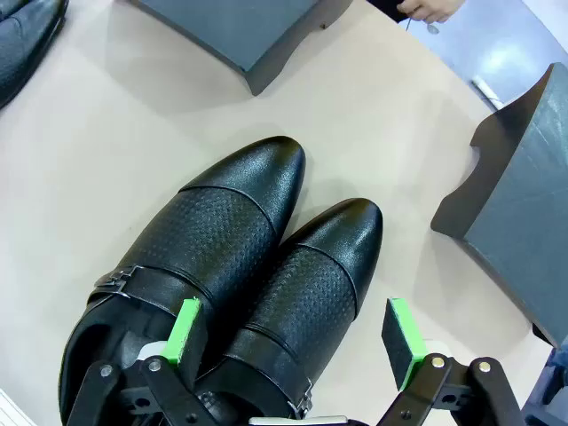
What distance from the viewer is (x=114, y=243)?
239 mm

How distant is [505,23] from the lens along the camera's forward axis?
170.6 centimetres

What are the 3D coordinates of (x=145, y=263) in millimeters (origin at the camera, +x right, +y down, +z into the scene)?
(-84, 27, 182)

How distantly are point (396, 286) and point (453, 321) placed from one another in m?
0.078

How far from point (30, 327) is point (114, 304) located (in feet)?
0.487

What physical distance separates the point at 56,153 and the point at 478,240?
0.373 m

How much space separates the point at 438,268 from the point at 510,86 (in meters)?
2.074

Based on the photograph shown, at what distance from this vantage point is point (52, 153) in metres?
0.239

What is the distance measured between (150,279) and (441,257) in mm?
254

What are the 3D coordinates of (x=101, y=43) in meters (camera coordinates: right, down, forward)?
(-0.188, -0.180, 0.260)

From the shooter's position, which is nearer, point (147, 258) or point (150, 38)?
point (147, 258)

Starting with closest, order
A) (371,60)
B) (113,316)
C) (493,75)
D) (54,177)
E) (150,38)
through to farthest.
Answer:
(113,316) → (54,177) → (150,38) → (371,60) → (493,75)

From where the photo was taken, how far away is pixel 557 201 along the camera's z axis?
22.3 centimetres

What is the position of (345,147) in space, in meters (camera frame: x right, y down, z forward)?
(0.055, -0.065, 0.284)

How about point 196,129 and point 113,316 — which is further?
point 196,129

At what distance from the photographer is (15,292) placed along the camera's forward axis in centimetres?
21.5

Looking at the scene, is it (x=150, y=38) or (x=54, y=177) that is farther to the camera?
(x=150, y=38)

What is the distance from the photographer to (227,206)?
211 millimetres

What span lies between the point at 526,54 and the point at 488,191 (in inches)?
99.11

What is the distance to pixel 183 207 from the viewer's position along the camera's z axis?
0.699 ft

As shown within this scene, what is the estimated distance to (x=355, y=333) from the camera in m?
0.261

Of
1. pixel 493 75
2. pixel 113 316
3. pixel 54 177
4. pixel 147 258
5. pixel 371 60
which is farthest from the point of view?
pixel 493 75

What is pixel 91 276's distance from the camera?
9.13 inches
